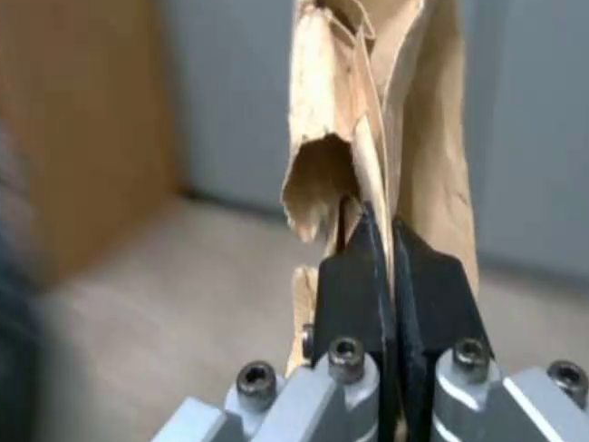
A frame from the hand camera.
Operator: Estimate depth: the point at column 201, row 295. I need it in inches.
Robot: About 26.2in.
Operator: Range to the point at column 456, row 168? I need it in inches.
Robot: About 5.9in.
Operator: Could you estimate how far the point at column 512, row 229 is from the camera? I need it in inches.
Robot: The point at column 512, row 229 sits about 24.2in away.
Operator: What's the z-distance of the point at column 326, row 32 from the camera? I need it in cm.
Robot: Estimated at 15.0cm.
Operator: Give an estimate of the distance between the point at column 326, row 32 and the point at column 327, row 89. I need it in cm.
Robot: Straight line: 1.8cm.
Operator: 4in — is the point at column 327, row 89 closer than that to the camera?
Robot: No.
